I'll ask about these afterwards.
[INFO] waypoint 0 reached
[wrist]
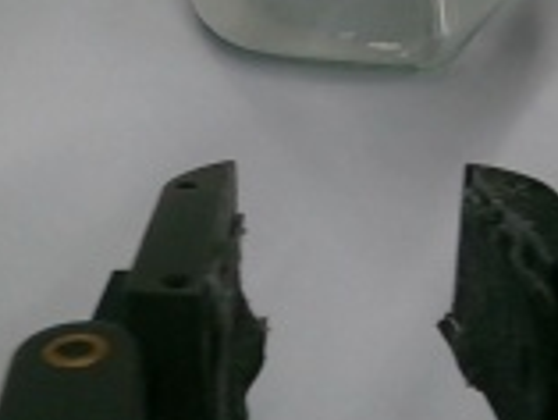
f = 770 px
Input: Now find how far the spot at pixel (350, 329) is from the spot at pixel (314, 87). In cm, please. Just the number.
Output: 6.0
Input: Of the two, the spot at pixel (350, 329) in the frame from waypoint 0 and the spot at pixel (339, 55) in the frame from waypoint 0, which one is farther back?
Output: spot at pixel (339, 55) in the frame from waypoint 0
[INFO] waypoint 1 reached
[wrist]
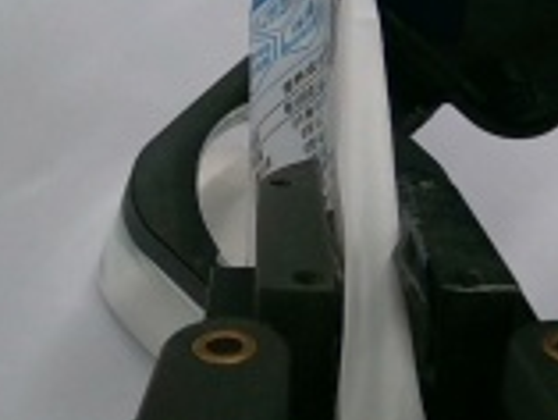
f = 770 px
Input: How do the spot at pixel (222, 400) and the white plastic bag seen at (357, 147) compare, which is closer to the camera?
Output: spot at pixel (222, 400)
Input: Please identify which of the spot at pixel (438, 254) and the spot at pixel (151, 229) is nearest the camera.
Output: spot at pixel (438, 254)
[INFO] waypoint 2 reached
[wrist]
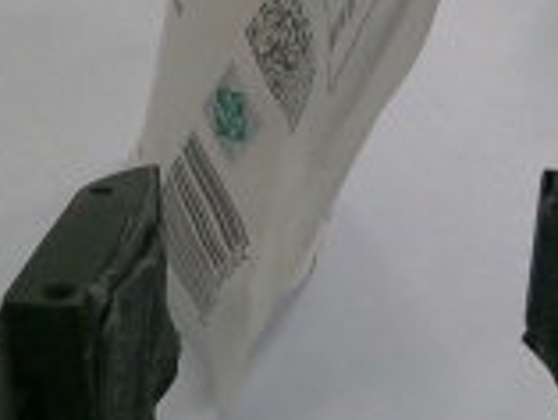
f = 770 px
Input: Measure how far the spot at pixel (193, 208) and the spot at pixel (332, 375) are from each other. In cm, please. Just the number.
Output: 5.4
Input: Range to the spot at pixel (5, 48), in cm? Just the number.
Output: 19.1
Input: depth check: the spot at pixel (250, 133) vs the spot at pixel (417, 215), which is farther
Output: spot at pixel (417, 215)
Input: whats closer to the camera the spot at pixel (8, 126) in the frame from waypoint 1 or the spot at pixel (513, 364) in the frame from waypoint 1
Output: spot at pixel (513, 364) in the frame from waypoint 1
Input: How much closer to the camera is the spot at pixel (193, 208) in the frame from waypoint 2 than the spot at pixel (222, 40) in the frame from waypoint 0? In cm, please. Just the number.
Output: 3.9
